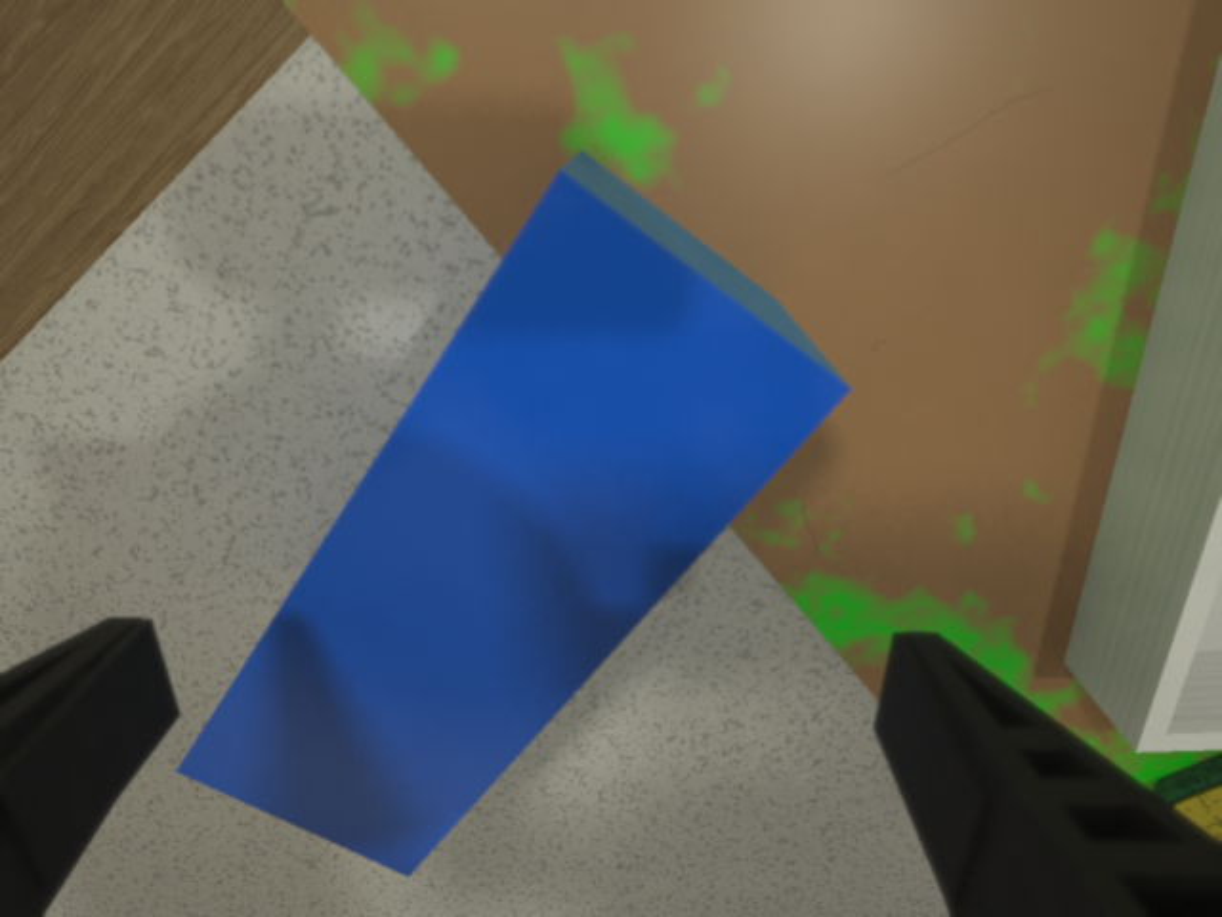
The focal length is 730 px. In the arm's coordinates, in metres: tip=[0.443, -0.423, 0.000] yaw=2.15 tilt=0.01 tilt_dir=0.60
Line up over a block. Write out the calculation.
Block: pixel (516, 522)
Where the gripper would land: (544, 557)
Gap right in the picture ≈ -0.003 m
Gap up in the picture ≈ 0.006 m
Picture right, in the arm's axes = (cos(yaw), sin(yaw)) = (cos(2.15), sin(2.15)) = (-0.547, 0.837)
Picture up, in the arm's axes = (-sin(yaw), cos(yaw)) = (-0.837, -0.547)
Move = gap right × picture right + gap up × picture up = -0.003 × (-0.547, 0.837) + 0.006 × (-0.837, -0.547) = (-0.003, -0.006) m
New position = tip + move = (0.443, -0.423) + (-0.003, -0.006) = (0.440, -0.429) m
Distance to move = √((-0.003)² + (-0.006)²) = 0.007 m
Lined up to begin with (within 0.02 m)? 0.007 < 0.02, so yes
